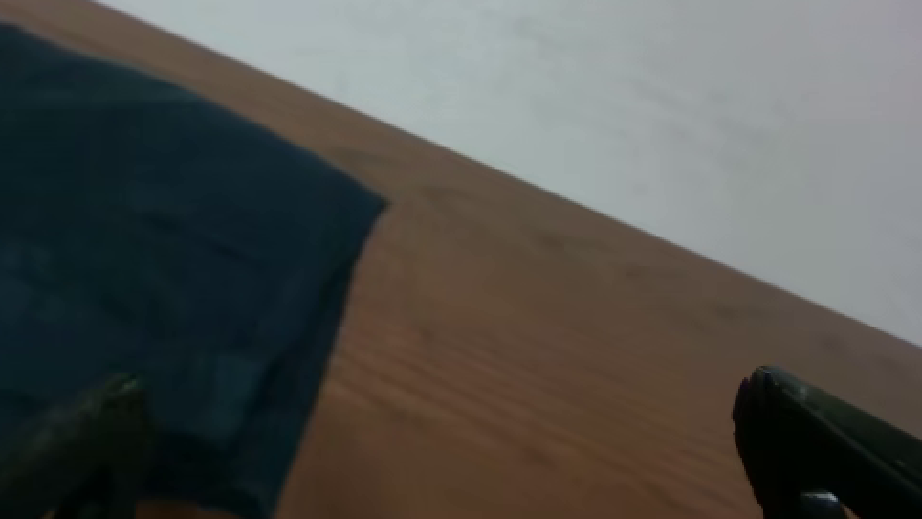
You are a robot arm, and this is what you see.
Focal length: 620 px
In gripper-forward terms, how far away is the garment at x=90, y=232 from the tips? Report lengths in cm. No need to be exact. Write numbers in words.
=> seventeen centimetres
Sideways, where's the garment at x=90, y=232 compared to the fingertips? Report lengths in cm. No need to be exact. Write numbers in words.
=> left: sixteen centimetres
